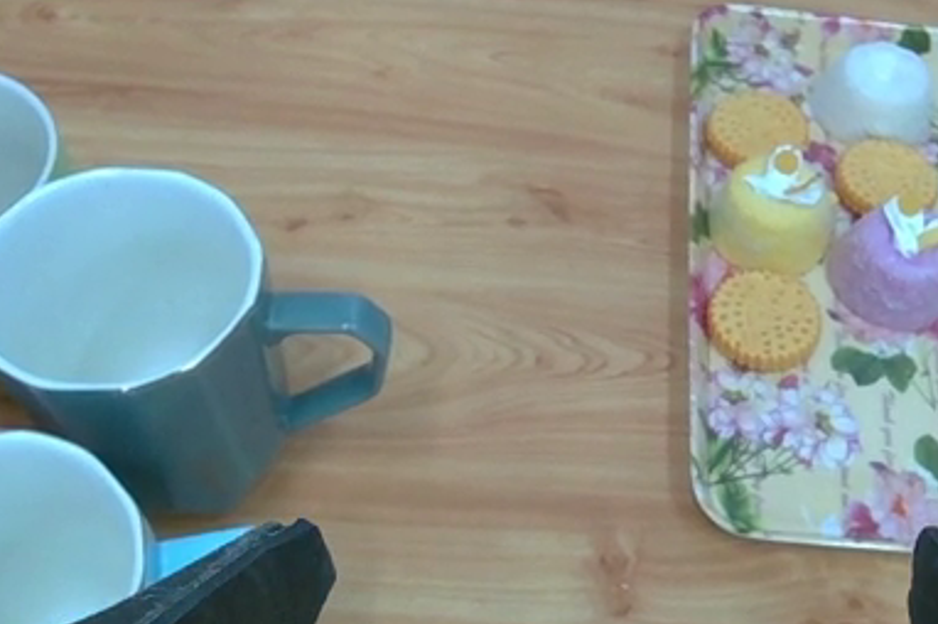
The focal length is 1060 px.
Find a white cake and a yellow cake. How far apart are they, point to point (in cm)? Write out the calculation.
White cake: at (872, 94), depth ≈ 49.9 cm
Yellow cake: at (772, 212), depth ≈ 45.3 cm
Offset across the image ≈ 8.5 cm
Depth offset = 49.9 - 45.3 = 4.6 cm
Distance = √(offset across the image² + depth offset²) = √(8.5² + 4.6²) = 9.7 cm
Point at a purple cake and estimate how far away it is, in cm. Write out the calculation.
Position in the image: (895, 261)
Edges: (881, 328), (903, 214)
Size in the image = √((903 - 881)² + (328 - 214)²) = 116 px
True size ≈ 4.8 cm
Depth = focal length · true size / size in the image = 1060 · 4.8 / 116 = 43.9 cm
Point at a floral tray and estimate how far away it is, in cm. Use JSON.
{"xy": [836, 450], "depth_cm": 43.0}
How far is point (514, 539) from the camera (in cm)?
40.1
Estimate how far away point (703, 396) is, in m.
0.43
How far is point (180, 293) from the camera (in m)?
0.35
